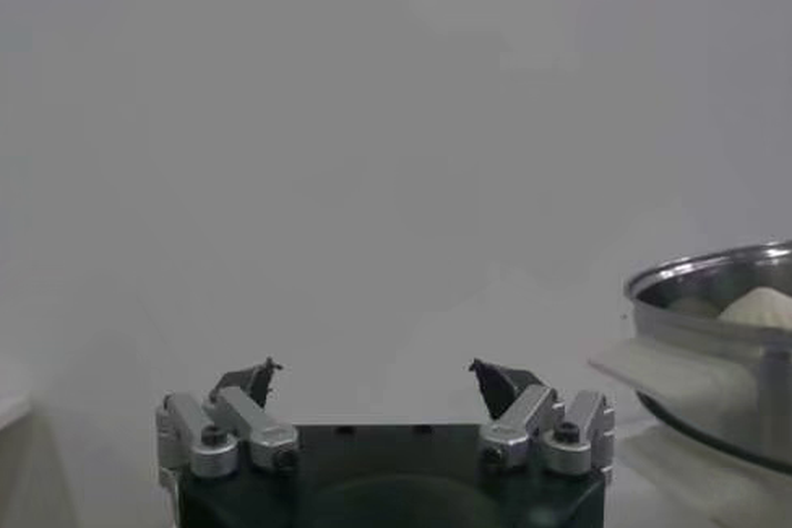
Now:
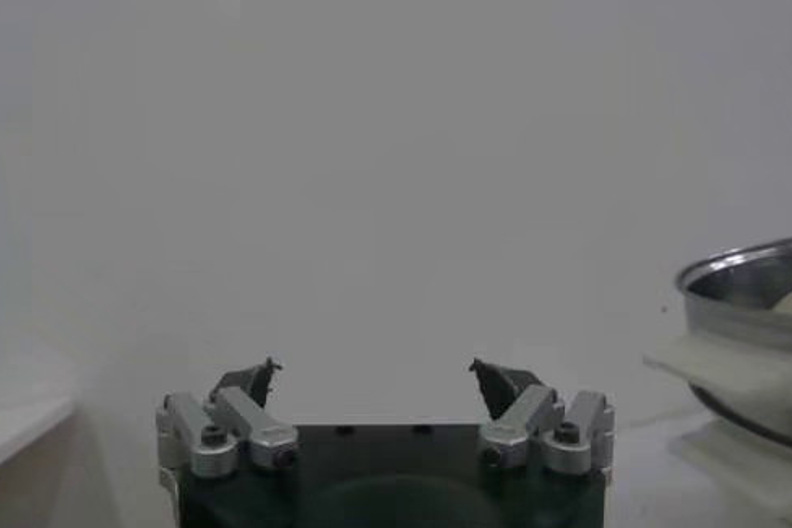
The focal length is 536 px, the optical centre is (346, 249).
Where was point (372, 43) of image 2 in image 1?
[341, 45]
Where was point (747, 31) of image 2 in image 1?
[706, 47]
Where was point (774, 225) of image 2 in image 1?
[729, 235]
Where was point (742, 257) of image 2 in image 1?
[691, 266]
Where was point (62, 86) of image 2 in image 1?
[25, 78]
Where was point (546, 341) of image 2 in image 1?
[508, 346]
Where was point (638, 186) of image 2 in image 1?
[600, 194]
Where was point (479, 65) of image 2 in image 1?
[447, 71]
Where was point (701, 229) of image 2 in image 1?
[660, 238]
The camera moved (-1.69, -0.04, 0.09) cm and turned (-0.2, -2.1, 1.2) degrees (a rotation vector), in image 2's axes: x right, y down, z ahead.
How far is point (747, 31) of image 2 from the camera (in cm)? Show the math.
In image 1: (706, 47)
Lens distortion: small
Corrected for the turn = (706, 47) rotated by (0.2, 2.1, -1.2) degrees = (731, 32)
Parallax in x = 731 − 747 = -16 px
Pixels from centre = 731 − 346 = 385 px
Depth = (focal length × move right − pixels from centre × move ahead) / parallax = (536 × (-1.69) − 385 × 0.09) / (-16) = (-905.84 − 34.65) / (-16) = -940.49 / (-16) = 58.8 cm
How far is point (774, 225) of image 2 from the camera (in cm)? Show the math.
In image 1: (729, 235)
Lens distortion: small
Corrected for the turn = (729, 235) rotated by (0.2, 2.1, -1.2) degrees = (759, 224)
Parallax in x = 759 − 774 = -15 px
Pixels from centre = 759 − 346 = 413 px
Depth = (focal length × move right − pixels from centre × move ahead) / parallax = (536 × (-1.69) − 413 × 0.09) / (-15) = (-905.84 − 37.17) / (-15) = -943.01 / (-15) = 62.9 cm
